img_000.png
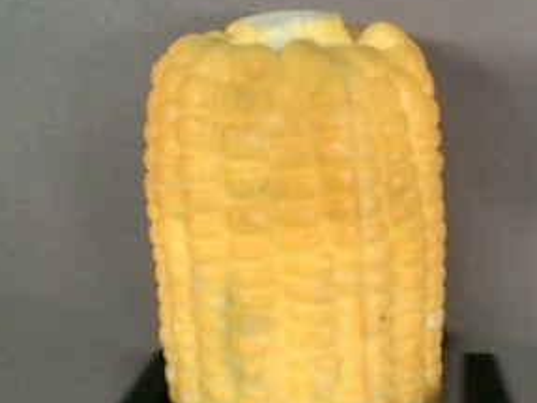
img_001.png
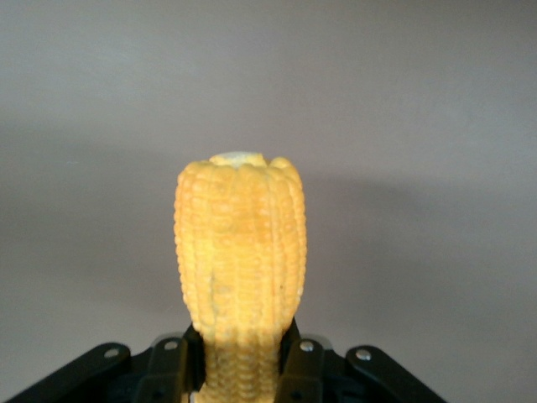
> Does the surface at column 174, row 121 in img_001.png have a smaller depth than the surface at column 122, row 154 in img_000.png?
no
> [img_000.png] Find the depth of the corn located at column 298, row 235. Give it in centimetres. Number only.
10.6
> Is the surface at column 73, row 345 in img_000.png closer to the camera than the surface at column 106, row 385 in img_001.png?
no
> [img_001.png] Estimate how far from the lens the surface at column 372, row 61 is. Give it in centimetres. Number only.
27.2
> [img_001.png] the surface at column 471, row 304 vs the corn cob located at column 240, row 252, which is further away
surface at column 471, row 304
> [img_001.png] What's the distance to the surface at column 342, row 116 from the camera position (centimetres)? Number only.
28.3
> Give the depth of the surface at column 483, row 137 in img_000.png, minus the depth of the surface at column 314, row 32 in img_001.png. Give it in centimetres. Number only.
-12.6
